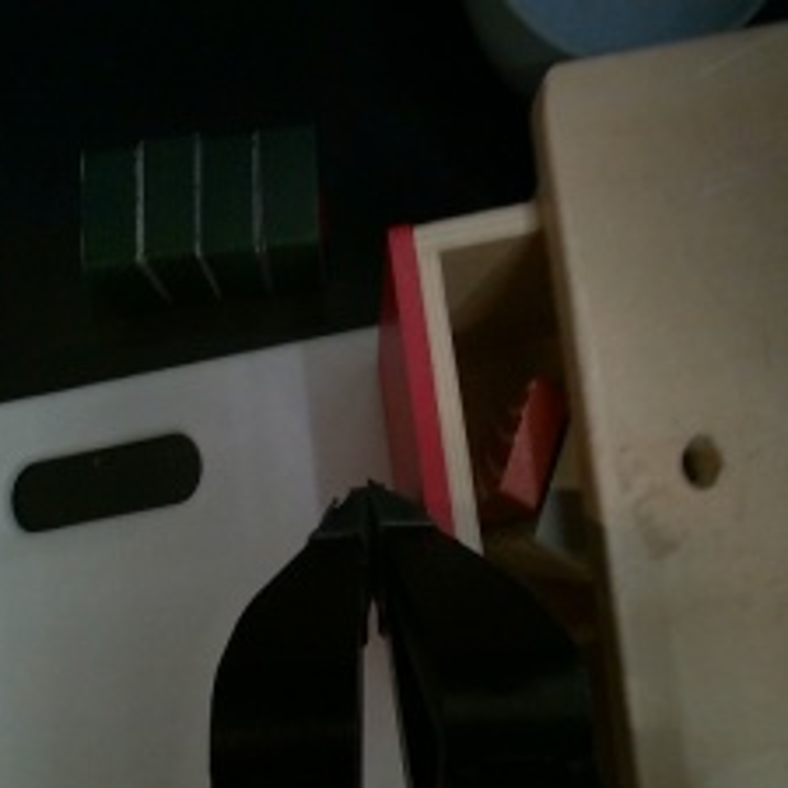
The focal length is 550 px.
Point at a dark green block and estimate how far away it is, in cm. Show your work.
Location: (292, 215)
Edge pixels: (262, 212), (315, 210)
Size in pixels = √((315 - 262)² + (212 - 210)²) = 53 px
Real size ≈ 2.0 cm
Distance from the camera = focal length × real size / size in pixels = 550 × 2.0 / 53 = 20.8 cm
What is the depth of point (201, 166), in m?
0.210
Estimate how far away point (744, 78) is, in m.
0.131
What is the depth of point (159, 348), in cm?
24.2
